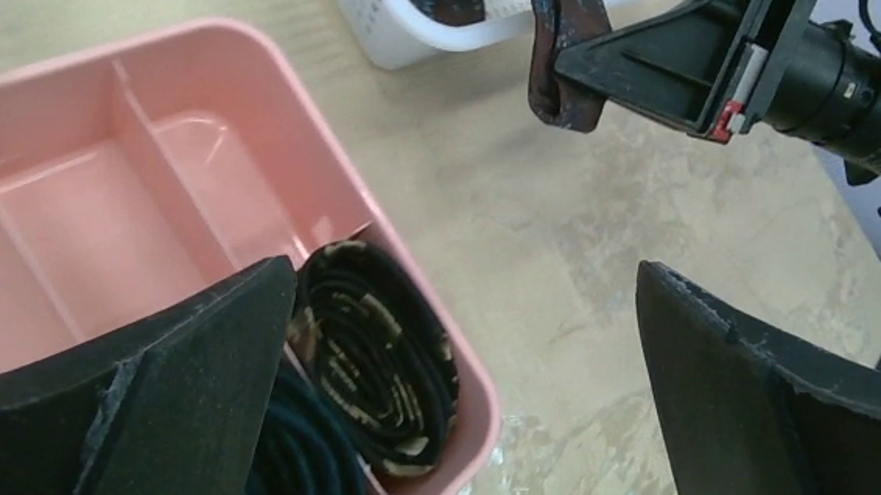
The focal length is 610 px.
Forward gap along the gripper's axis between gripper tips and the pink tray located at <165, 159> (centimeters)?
Approx. 10 centimeters.
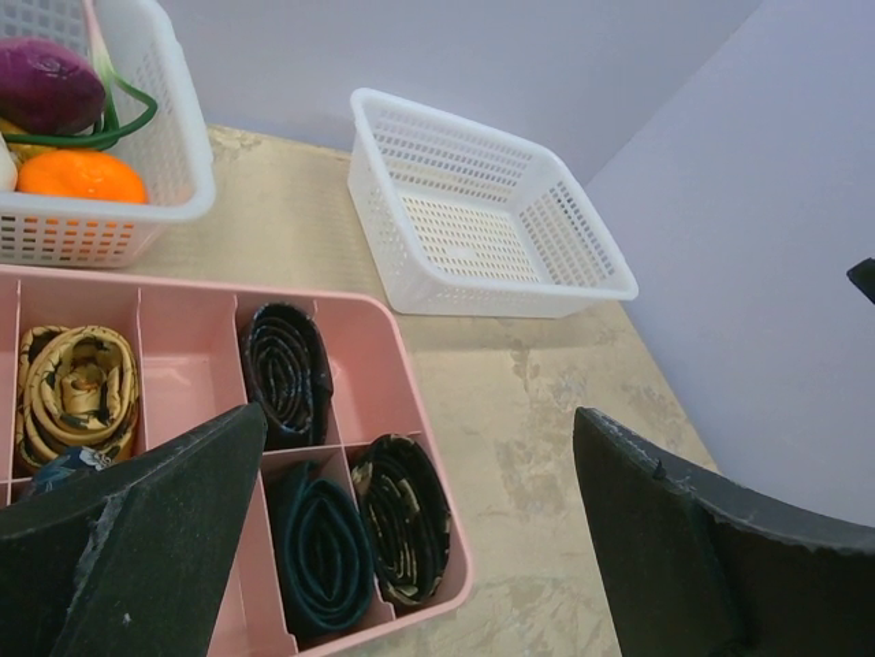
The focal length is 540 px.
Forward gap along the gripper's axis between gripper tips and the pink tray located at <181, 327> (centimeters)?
Approx. 17 centimeters.
